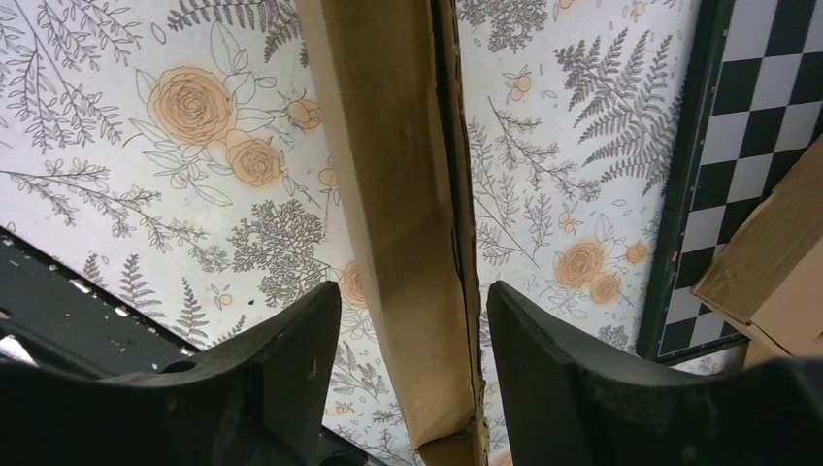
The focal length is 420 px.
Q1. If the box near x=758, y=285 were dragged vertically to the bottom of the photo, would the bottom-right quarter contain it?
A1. yes

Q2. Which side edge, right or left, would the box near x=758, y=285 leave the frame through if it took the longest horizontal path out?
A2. left

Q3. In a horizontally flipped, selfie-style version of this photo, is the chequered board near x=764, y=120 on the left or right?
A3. left

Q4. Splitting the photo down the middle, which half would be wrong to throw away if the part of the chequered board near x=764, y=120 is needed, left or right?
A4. right

